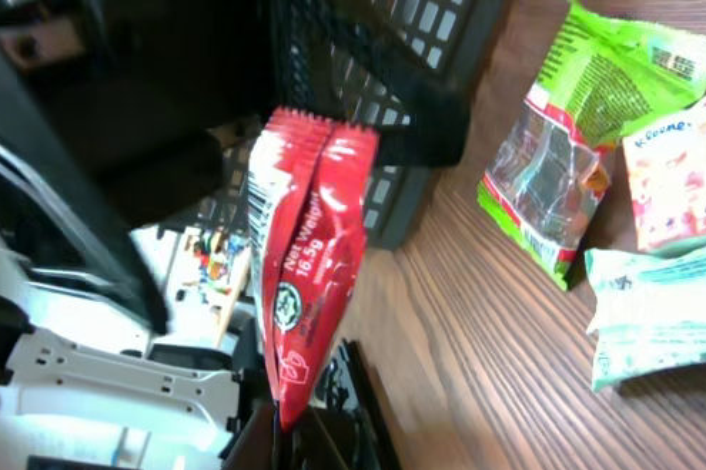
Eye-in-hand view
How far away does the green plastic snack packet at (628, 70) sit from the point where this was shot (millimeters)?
Roughly 264 mm.
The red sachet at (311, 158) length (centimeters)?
I'd put the red sachet at (311, 158) at 5.2 cm.
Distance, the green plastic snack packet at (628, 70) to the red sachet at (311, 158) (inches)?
They're about 11.3 in apart.
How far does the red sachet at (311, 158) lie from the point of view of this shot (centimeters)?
It's roughly 7.2 cm from the lens.
